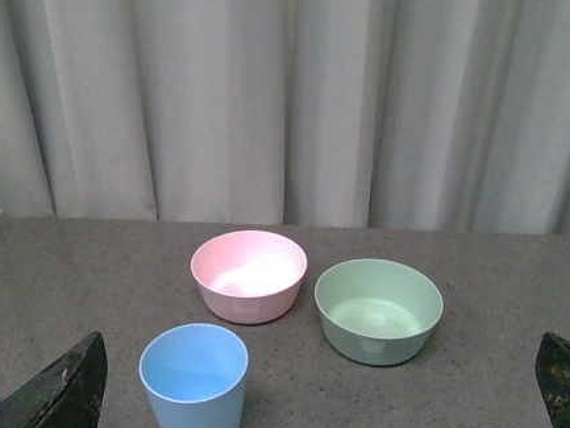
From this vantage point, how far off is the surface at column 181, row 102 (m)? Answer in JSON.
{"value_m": 0.637}

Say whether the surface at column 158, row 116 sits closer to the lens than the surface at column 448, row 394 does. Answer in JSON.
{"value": false}

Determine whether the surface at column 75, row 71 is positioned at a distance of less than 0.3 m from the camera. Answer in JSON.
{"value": false}

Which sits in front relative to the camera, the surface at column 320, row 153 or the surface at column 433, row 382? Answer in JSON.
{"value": "surface at column 433, row 382"}

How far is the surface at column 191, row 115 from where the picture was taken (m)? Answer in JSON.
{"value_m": 0.642}

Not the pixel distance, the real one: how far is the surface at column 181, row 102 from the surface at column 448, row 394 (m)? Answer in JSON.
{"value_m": 0.437}

